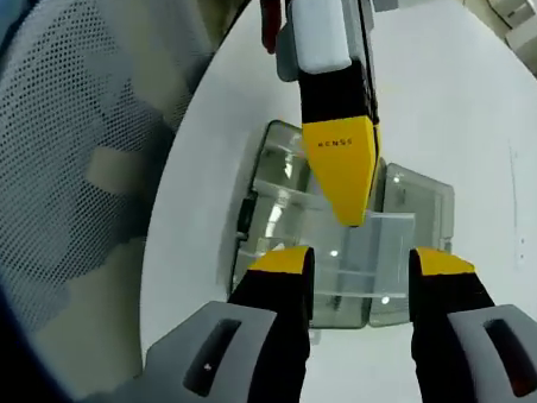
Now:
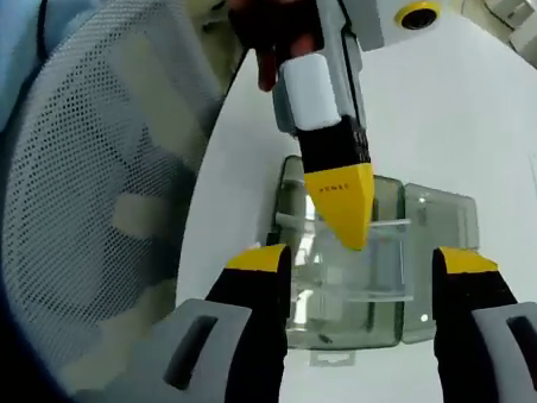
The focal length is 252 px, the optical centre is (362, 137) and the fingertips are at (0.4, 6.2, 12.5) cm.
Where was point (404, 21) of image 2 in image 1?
out of view
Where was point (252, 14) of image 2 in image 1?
out of view
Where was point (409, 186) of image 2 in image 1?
[391, 165]
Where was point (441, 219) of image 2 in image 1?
[418, 203]
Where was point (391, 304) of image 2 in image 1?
[360, 285]
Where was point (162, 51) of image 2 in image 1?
[155, 2]
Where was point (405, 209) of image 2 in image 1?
[385, 189]
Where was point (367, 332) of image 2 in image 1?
[334, 311]
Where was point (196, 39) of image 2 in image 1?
out of view
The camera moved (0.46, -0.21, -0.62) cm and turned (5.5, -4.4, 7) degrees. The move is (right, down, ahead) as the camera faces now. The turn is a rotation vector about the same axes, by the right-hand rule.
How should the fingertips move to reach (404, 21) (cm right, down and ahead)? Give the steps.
In image 1: out of view, so can't triangulate
Depth ≈ 13.5 cm
Right of the camera ≈ 2.5 cm
Down from the camera ≈ -6.8 cm
Offset = (right, down, depth) - fingertips = (2.5, -6.8, 13.5) - (0.4, 6.2, 12.5) = (2.1, -13.0, 1.0) cm
Between the fingers? no
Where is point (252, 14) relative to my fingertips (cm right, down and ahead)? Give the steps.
In image 1: out of view, so can't triangulate
Depth ≈ 13.2 cm
Right of the camera ≈ -6.8 cm
Down from the camera ≈ -7.6 cm
Offset = (right, down, depth) - fingertips = (-6.8, -7.6, 13.2) - (0.4, 6.2, 12.5) = (-7.2, -13.8, 0.7) cm
Between the fingers? no
